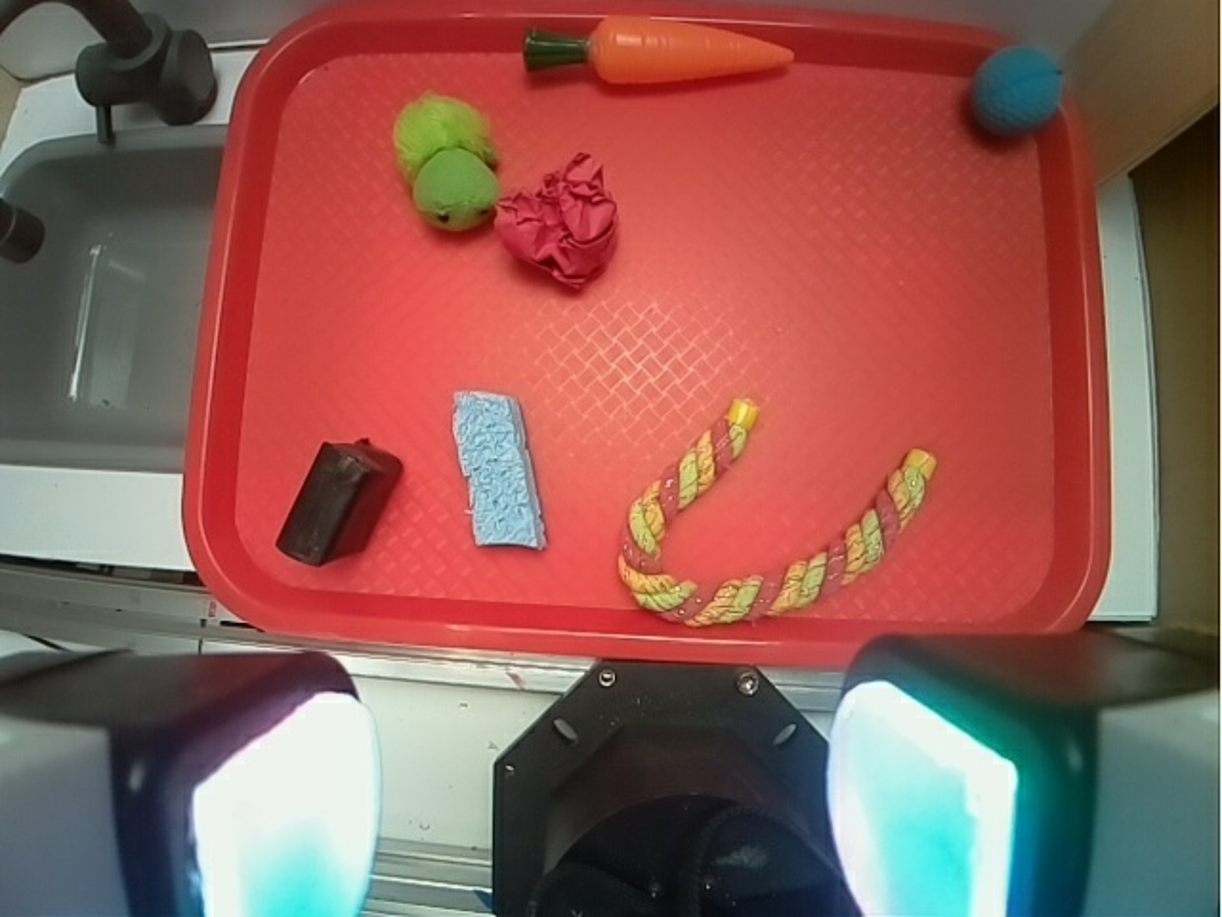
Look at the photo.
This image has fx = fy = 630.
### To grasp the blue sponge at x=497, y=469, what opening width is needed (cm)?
2.9 centimetres.

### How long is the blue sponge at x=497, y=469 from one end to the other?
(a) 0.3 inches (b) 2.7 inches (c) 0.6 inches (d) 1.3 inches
b

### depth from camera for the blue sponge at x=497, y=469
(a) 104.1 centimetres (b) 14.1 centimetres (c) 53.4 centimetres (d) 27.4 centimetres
d

